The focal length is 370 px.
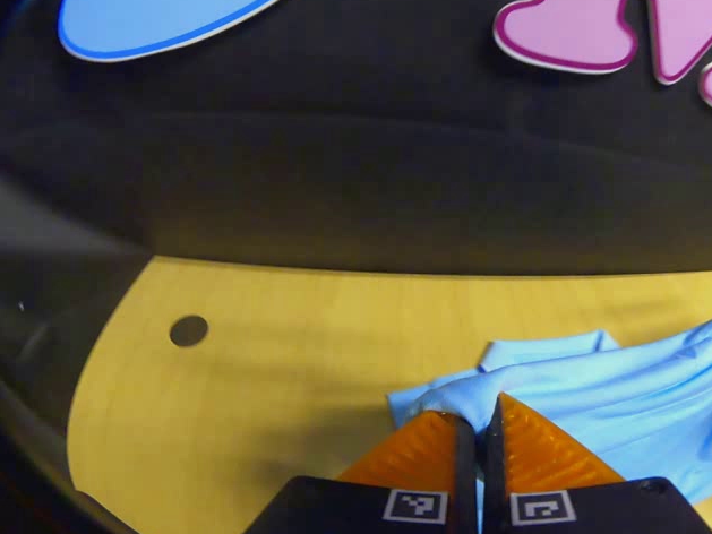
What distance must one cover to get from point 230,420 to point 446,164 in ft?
1.137

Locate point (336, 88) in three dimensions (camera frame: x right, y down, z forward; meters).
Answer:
(-0.024, -0.144, 0.238)

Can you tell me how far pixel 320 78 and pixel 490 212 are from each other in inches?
8.50

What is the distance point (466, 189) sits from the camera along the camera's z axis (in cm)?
31.1

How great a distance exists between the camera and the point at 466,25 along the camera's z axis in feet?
0.598

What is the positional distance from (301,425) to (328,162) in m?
0.273

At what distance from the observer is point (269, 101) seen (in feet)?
0.821

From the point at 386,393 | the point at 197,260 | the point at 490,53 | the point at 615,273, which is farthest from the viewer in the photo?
the point at 197,260

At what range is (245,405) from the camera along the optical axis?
338 mm

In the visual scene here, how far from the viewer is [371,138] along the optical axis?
0.273 meters

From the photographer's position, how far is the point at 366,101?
0.244 metres

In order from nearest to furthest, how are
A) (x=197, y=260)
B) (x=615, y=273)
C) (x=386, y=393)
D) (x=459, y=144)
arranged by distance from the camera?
(x=459, y=144) → (x=386, y=393) → (x=615, y=273) → (x=197, y=260)

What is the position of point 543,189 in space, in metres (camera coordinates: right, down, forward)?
(0.174, -0.084, 0.299)

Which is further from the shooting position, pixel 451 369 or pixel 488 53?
pixel 451 369

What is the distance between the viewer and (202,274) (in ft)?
1.591

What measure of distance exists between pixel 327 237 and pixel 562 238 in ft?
0.864

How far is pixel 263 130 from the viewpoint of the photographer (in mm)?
273

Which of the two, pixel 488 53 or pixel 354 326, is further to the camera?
pixel 354 326

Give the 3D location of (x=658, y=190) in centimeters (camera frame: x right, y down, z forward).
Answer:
(30.8, -8.9, 27.1)

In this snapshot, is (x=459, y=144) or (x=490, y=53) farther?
(x=459, y=144)

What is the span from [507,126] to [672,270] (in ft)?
1.366

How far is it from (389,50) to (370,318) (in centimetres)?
31.5

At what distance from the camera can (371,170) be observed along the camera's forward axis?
0.301 m
